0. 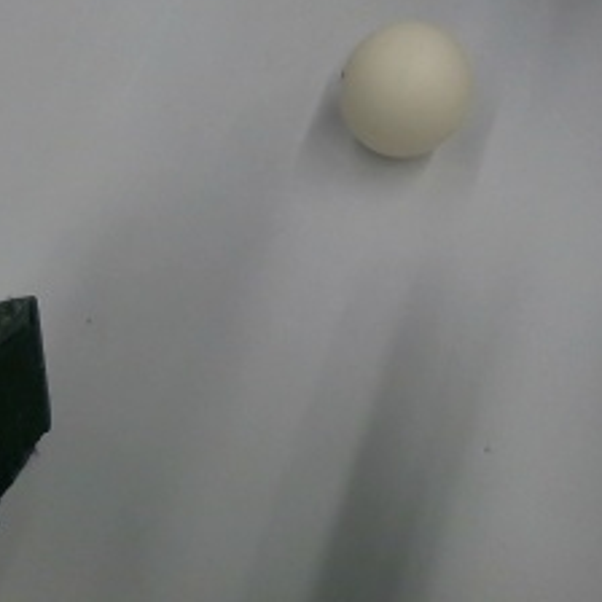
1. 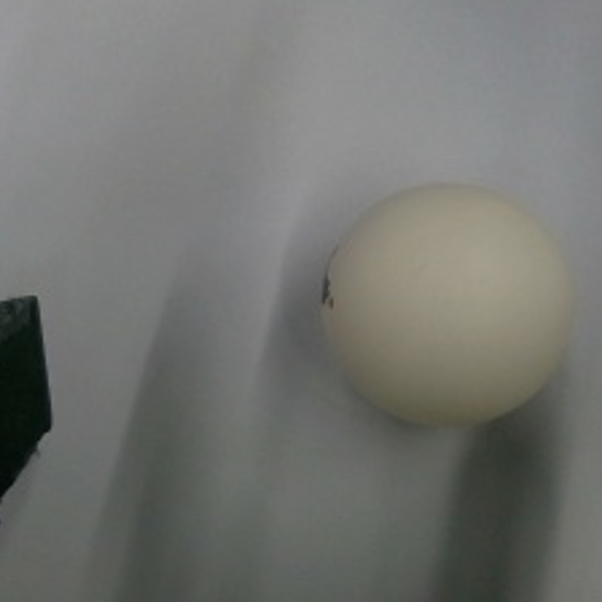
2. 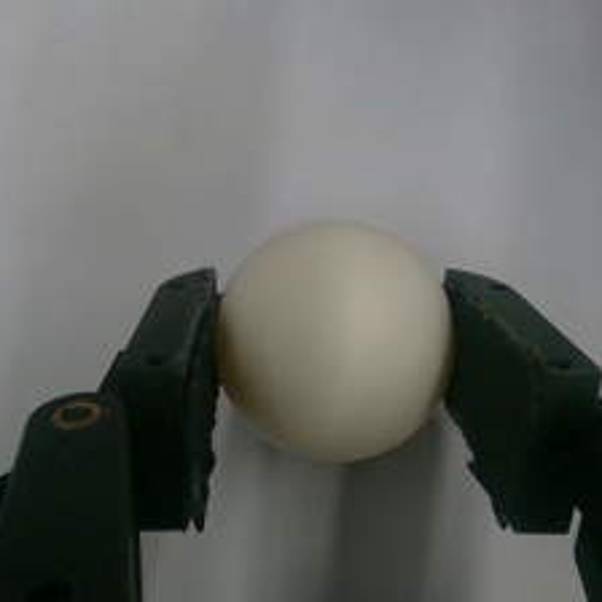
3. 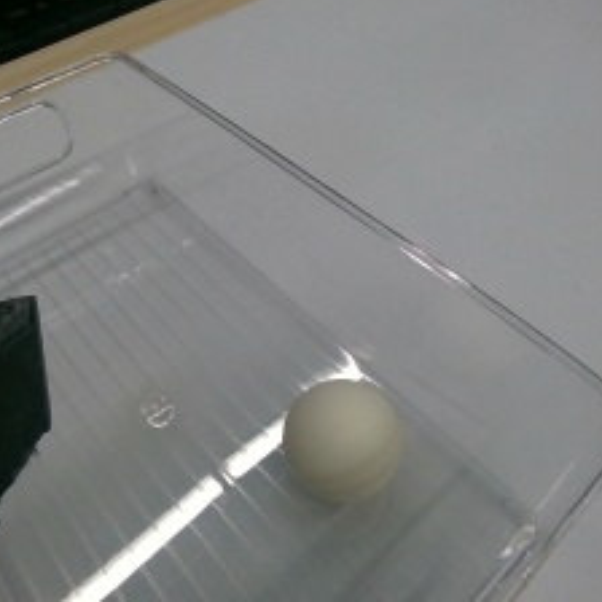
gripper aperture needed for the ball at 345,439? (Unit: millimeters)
43 mm
